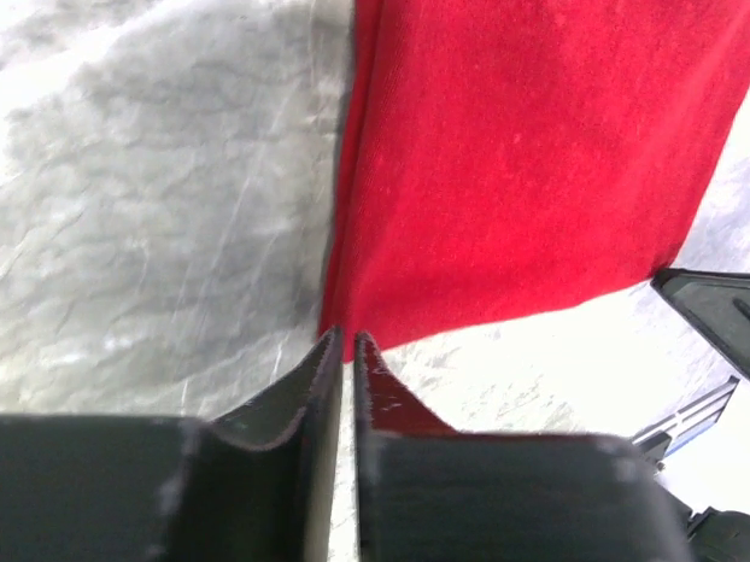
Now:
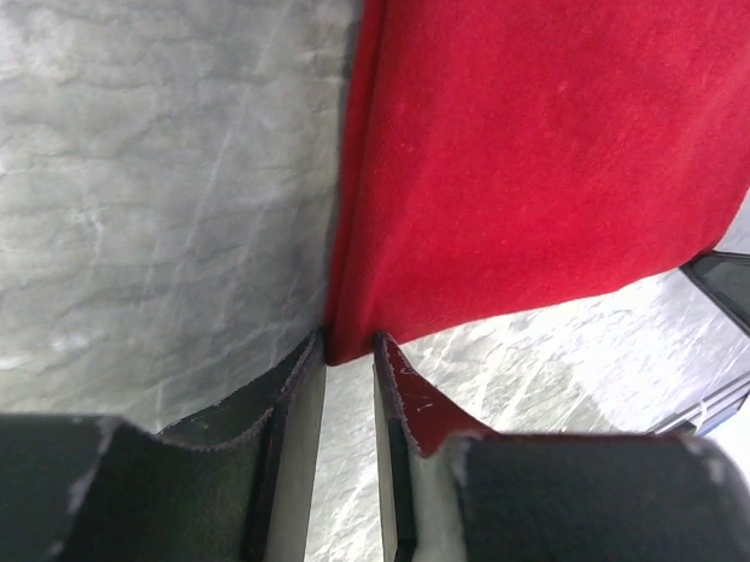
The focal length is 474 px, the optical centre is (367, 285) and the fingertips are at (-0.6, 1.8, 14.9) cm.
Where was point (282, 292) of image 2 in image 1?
[287, 305]
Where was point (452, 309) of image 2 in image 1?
[428, 320]
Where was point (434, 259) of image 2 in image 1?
[411, 279]
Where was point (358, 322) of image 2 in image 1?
[345, 330]
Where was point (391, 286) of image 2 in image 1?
[373, 300]
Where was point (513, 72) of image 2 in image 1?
[474, 129]
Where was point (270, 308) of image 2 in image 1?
[277, 318]
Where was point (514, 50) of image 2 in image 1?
[475, 111]
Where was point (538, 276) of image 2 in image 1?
[503, 293]
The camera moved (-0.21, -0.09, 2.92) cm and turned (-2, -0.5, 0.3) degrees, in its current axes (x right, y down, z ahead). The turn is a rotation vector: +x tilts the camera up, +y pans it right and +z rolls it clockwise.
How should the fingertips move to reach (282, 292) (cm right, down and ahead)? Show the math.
Match in image 1: (287, 305)
Lens distortion: small
Corrected for the turn = (287, 305) rotated by (2, 0.5, -0.3) degrees = (291, 289)
Disparity in x = 291 - 282 = 9 px, too small to triangulate
Depth ~ 13.7 cm
Right of the camera = (x - centre x) * depth / focal length = (282 - 367) * 13.7 / 474 = -2.5 cm
Down from the camera = (y - centre y) * depth / focal length = (292 - 285) * 13.7 / 474 = 0.2 cm
From the fingertips = (right, down, depth) - fingertips = (-2.5, 0.2, 13.7) - (-0.6, 1.8, 14.9) = (-1.9, -1.6, -1.2) cm
Is that point where the fingertips would close? no
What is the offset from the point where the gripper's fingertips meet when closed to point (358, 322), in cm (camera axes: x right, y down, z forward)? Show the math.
Match in image 1: (345, 330)
Lens distortion: small
Corrected for the turn = (345, 330) rotated by (2, 0.5, -0.3) degrees = (349, 313)
Disparity in x = 349 - 358 = -9 px, too small to triangulate
Depth ~ 15.0 cm
Right of the camera = (x - centre x) * depth / focal length = (358 - 367) * 15.0 / 474 = -0.3 cm
Down from the camera = (y - centre y) * depth / focal length = (322 - 285) * 15.0 / 474 = 1.2 cm
From the fingertips = (right, down, depth) - fingertips = (-0.3, 1.2, 15.0) - (-0.6, 1.8, 14.9) = (0.3, -0.6, 0.1) cm
Is that point where the fingertips would close? maybe
